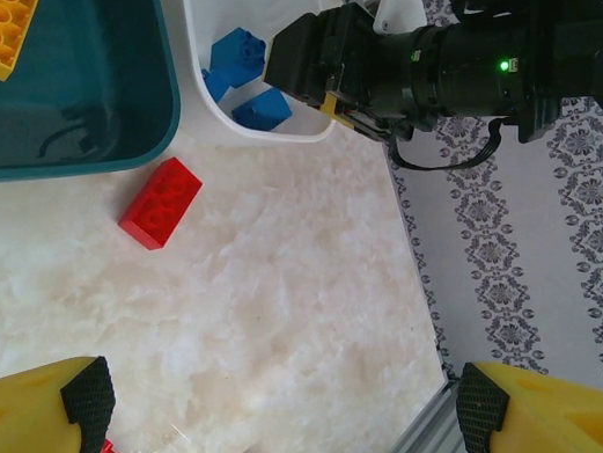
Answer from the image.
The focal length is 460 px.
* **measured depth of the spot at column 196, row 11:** 39.8 centimetres
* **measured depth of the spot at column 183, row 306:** 35.1 centimetres
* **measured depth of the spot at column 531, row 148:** 57.2 centimetres
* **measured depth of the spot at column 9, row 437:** 6.1 centimetres
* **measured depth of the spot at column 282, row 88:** 32.1 centimetres
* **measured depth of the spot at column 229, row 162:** 40.8 centimetres
